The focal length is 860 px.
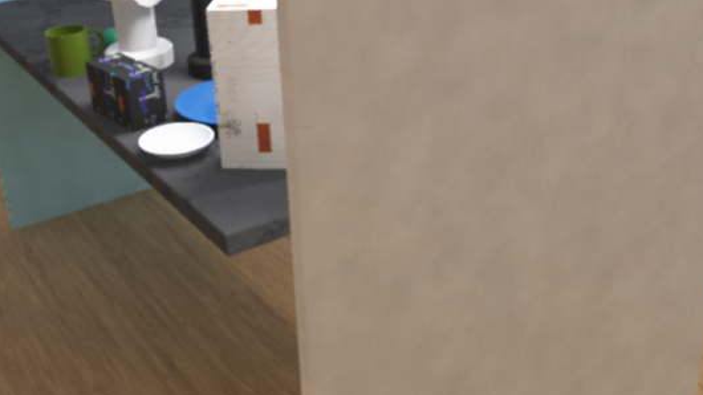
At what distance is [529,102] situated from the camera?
0.914 m

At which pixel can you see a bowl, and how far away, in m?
(177, 139), 1.222 m

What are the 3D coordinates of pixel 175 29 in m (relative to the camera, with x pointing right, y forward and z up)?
(-0.360, 1.723, 0.344)

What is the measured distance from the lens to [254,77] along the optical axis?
42.45 inches

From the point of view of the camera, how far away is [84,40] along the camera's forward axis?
1.482m

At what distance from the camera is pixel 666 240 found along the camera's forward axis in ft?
3.847

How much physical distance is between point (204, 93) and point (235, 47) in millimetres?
310

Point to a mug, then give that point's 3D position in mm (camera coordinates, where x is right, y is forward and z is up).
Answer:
(70,49), at (-494, 1468, 261)

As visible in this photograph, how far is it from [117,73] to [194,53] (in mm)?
243

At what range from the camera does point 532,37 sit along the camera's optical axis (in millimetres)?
879

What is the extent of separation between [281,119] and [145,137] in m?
0.225

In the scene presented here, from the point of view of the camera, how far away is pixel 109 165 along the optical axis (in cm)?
232.2

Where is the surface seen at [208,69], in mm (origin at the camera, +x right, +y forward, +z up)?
(-242, 1436, 218)

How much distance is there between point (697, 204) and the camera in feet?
3.880

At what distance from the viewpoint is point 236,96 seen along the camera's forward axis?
109.2 centimetres

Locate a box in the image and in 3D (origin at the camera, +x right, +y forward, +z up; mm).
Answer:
[127,92], at (-327, 1227, 154)
